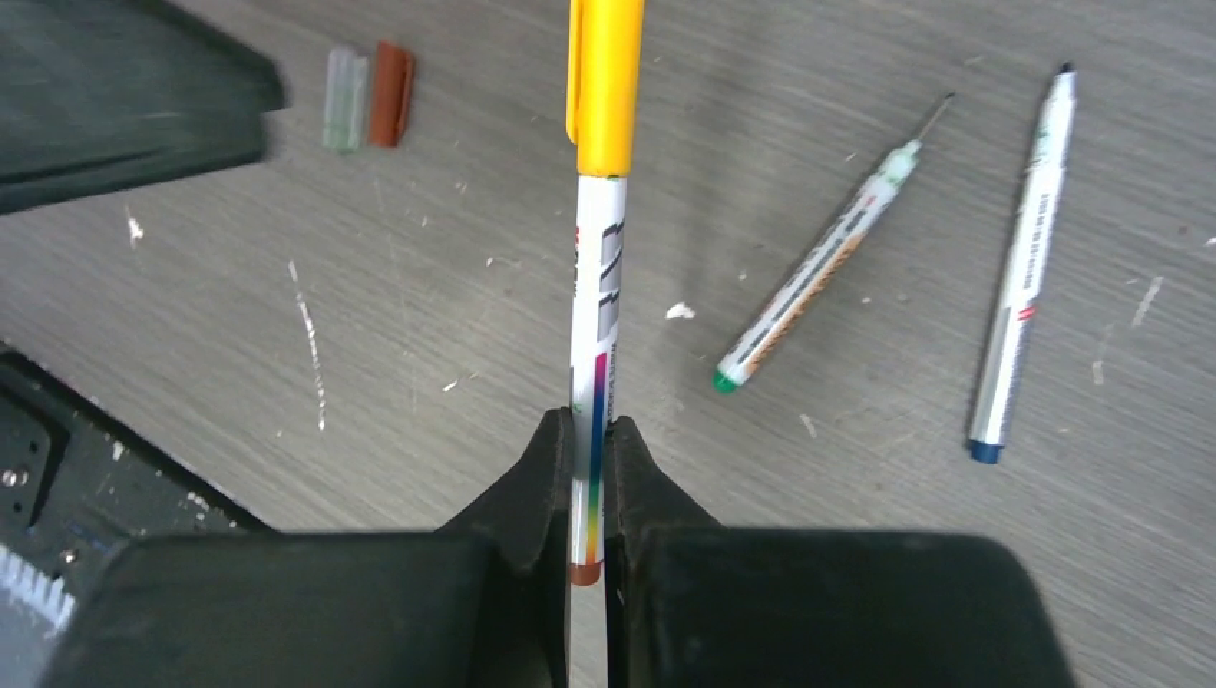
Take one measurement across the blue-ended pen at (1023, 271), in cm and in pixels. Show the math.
Actual size ≈ 13.1 cm
Edges: (980, 462), (1070, 65)
Apparent size = sqrt((1070 - 980)^2 + (462 - 65)^2) = 407 px
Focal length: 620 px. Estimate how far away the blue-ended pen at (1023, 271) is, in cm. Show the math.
Depth = focal length * actual size / apparent size = 620 * 13.1 / 407 = 20.0 cm
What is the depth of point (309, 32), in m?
0.27
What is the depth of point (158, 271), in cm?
31.0
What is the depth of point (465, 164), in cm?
25.8
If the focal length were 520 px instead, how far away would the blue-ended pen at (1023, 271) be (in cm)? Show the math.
Depth = focal length * actual size / apparent size = 520 * 13.1 / 407 = 16.7 cm
